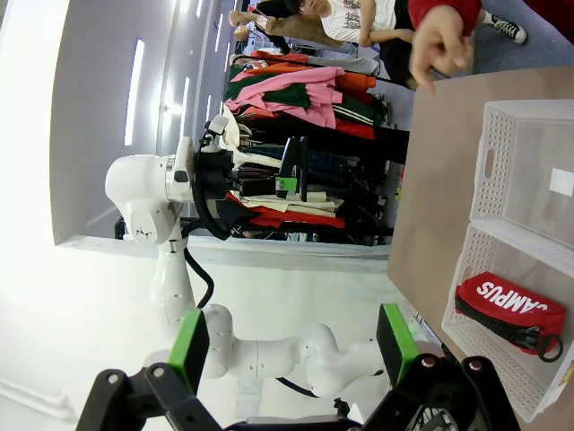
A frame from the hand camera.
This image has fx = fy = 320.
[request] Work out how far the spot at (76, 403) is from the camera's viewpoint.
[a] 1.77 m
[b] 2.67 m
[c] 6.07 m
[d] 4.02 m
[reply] [a]
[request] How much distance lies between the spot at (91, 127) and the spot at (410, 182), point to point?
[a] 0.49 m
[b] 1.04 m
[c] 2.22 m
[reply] [c]
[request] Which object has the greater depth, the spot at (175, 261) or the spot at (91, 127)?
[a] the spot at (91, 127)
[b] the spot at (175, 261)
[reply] [a]
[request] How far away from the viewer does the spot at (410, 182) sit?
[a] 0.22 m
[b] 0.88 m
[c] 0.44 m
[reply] [b]
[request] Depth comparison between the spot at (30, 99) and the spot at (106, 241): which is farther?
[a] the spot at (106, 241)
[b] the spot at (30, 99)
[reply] [a]
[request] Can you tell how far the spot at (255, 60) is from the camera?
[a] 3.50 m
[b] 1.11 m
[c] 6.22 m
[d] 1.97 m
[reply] [d]
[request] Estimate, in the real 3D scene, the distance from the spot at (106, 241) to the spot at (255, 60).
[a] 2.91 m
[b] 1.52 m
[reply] [b]
